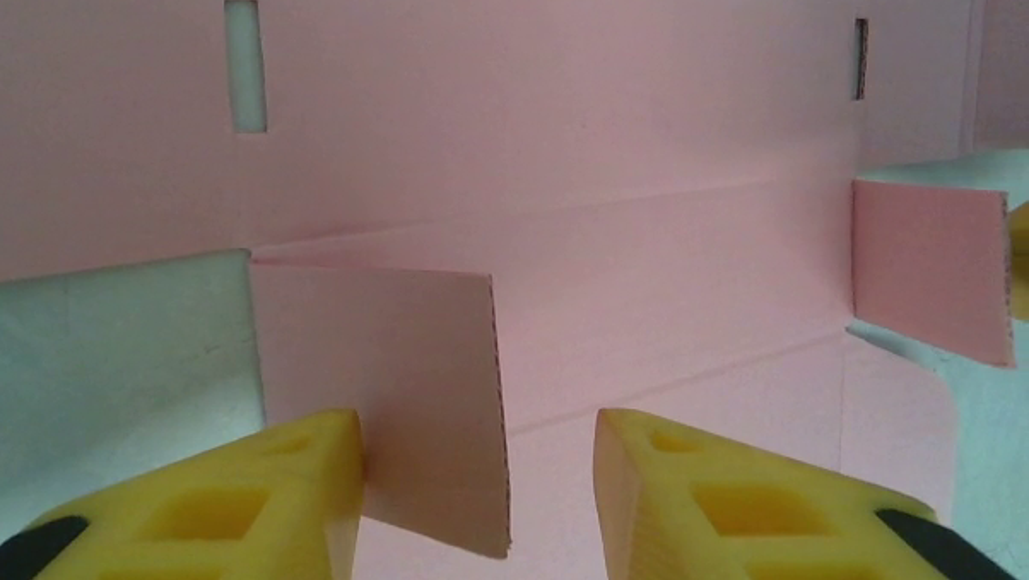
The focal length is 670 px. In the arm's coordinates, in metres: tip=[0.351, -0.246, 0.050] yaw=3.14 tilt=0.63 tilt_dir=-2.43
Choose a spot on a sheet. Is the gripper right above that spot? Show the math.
Sheet: pixel (534, 36)
Going straight down, the gripper lands at: (478, 446)
Offset right in the image ≈ 0.028 m
Offset up in the image ≈ 0.062 m
Image right, in the arm's axes = (cos(yaw), sin(yaw)) = (cos(3.14), sin(3.14)) = (-1.000, 0.002)
Image up, in the arm's axes = (-sin(yaw), cos(yaw)) = (-0.002, -1.000)
Move = offset right × image right + offset up × image up = 0.028 × (-1.000, 0.002) + 0.062 × (-0.002, -1.000) = (-0.028, -0.062) m
Goal = tip + move = (0.351, -0.246) + (-0.028, -0.062) = (0.323, -0.308) m
Length of the move = √((-0.028)² + (-0.062)²) = 0.068 m
Lined up (within 0.02 m)? 0.068 ≥ 0.02, so no
